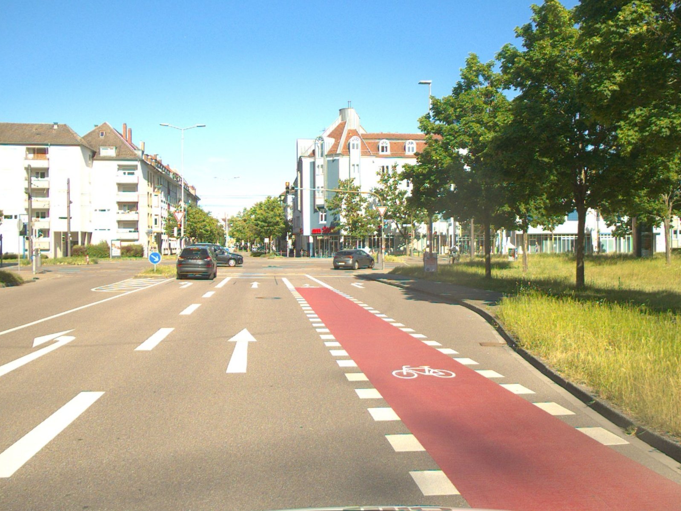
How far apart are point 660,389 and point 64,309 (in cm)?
1587

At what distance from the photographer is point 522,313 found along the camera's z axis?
1279cm

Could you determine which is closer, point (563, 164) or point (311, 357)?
point (311, 357)

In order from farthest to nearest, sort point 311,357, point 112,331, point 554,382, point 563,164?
point 563,164 > point 112,331 > point 311,357 > point 554,382

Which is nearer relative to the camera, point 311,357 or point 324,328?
point 311,357

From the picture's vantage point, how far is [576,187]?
21.4 meters

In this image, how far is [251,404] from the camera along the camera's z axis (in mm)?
7135

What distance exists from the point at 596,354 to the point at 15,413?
6.52 meters

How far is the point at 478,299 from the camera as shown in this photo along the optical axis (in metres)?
20.7

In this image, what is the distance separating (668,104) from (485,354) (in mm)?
9060

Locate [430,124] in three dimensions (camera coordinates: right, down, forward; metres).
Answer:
(3.88, -5.42, 29.62)

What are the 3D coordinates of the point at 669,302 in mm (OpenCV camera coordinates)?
(7725, 1061, 15936)

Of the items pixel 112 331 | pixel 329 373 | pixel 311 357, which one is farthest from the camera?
pixel 112 331

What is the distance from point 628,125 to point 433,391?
7.93 metres

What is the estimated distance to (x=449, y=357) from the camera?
33.6 ft

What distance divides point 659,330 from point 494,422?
456 cm

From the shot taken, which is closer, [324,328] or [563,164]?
[324,328]

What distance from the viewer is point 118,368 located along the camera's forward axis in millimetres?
9348

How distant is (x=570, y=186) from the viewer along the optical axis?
69.1ft

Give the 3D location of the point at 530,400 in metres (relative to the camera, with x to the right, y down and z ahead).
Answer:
(2.02, 1.48, 7.27)

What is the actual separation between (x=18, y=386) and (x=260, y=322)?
7393 millimetres

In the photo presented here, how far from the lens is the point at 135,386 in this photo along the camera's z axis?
322 inches

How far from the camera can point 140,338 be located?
1248cm
